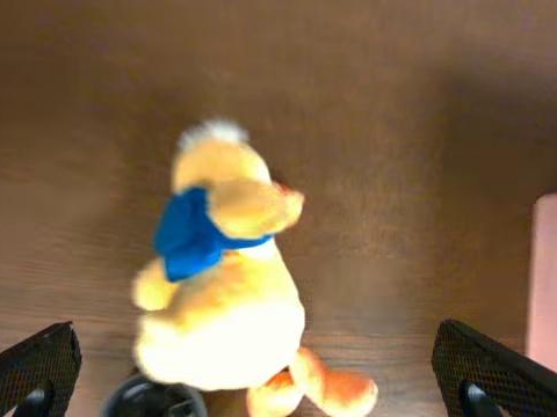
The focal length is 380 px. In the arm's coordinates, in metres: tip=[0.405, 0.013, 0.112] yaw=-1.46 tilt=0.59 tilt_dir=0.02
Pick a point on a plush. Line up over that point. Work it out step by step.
Plush: pixel (215, 293)
Going straight down, the gripper lands at: (248, 309)
Offset right in the image ≈ -0.013 m
Offset up in the image ≈ 0.006 m
Image right, in the arm's axes = (cos(yaw), sin(yaw)) = (cos(-1.46), sin(-1.46)) = (0.111, -0.994)
Image up, in the arm's axes = (-sin(yaw), cos(yaw)) = (0.994, 0.111)
Move = offset right · image right + offset up · image up = -0.013 · (0.111, -0.994) + 0.006 · (0.994, 0.111) = (0.005, 0.014) m
Target = tip + move = (0.405, 0.013) + (0.005, 0.014) = (0.410, 0.027) m
Distance to move = √(0.005² + 0.014²) = 0.015 m
Lined up before the move (within 0.02 m)? 0.015 < 0.02, so yes
